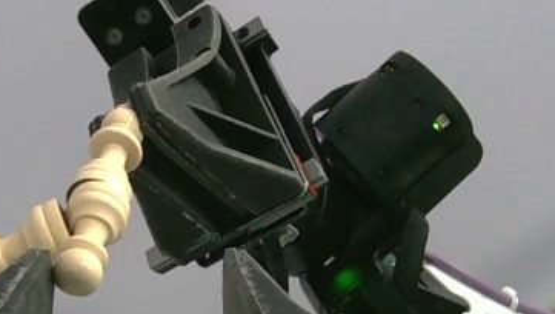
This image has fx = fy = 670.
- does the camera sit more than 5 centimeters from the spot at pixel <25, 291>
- yep
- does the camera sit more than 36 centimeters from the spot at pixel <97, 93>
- yep
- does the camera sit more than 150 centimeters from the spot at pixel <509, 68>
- nope
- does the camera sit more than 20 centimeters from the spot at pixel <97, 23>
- yep
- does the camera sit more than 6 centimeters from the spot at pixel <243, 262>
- yep
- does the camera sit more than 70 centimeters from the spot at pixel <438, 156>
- nope
